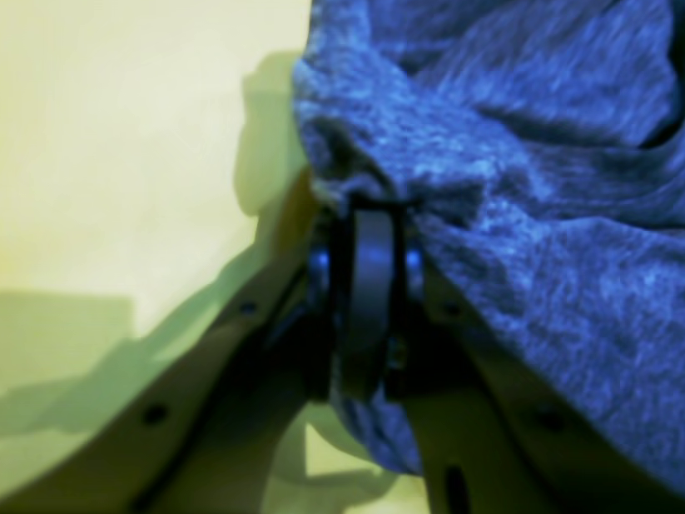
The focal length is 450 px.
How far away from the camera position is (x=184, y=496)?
0.185 feet

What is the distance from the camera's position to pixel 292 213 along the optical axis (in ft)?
0.51

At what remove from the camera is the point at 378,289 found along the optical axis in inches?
3.64

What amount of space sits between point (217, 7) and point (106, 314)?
0.10m

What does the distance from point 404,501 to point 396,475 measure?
1.5 cm

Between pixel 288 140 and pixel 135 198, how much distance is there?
5.0 cm

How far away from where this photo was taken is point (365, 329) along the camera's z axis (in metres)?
0.10

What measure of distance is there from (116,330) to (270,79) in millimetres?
90

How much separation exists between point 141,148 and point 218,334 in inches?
3.12

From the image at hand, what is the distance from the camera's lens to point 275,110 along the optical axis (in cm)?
14.8

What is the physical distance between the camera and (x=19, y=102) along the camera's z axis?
12.1 cm

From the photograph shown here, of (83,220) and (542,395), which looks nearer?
(542,395)

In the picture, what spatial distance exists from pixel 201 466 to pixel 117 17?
122mm

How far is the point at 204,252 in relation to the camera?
14.4cm

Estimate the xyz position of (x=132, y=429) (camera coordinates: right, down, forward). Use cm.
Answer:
(-2.8, 2.3, 6.0)

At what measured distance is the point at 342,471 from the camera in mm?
174

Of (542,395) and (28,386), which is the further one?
(28,386)

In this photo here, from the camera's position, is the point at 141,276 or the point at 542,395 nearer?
the point at 542,395

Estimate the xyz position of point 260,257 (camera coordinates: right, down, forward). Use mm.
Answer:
(-27, 0, 151)

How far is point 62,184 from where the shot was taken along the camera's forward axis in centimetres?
12.7

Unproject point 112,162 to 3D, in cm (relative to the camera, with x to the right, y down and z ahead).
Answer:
(-6.5, -2.7, 13.1)
